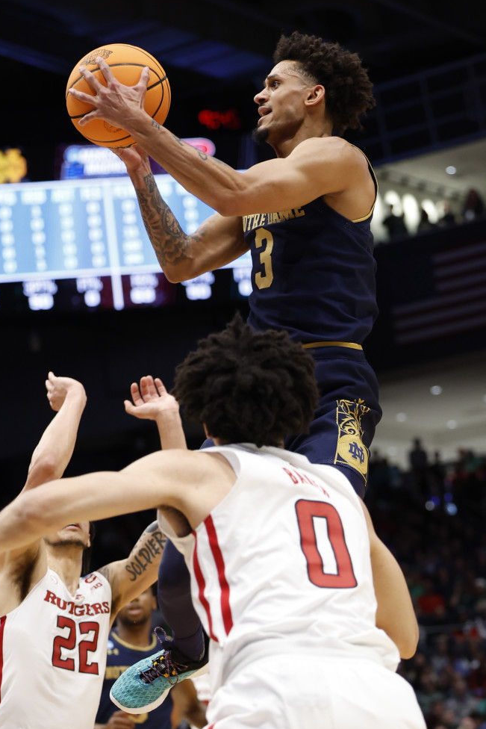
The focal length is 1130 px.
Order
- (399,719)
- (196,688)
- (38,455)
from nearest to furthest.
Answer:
(399,719)
(38,455)
(196,688)

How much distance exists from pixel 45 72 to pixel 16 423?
6.86 m

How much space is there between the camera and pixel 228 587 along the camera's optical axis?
2.76 m

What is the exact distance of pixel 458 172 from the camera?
78.4 feet

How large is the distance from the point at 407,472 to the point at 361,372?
18.8 meters

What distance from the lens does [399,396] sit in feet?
78.5

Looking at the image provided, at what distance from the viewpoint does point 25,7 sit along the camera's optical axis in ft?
57.4

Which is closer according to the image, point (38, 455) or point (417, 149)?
point (38, 455)

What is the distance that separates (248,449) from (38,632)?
1.83 meters

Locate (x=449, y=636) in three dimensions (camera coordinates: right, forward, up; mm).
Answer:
(3051, 16573, -4014)

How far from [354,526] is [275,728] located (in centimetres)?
62

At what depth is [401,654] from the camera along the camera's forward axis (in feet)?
11.3

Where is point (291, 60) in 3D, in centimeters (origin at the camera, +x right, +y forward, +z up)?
(18, 425, 114)

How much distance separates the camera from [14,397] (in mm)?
18790

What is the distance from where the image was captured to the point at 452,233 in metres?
20.2

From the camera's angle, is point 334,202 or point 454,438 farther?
point 454,438

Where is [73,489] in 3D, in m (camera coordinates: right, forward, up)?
(-0.40, 2.67, -0.30)

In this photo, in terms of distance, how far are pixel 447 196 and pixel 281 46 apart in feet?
69.7

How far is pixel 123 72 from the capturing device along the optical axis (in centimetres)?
401

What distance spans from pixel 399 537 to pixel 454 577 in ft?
4.54

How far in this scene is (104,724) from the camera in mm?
6249

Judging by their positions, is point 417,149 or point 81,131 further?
point 417,149

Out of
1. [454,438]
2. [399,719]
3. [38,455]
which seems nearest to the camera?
[399,719]
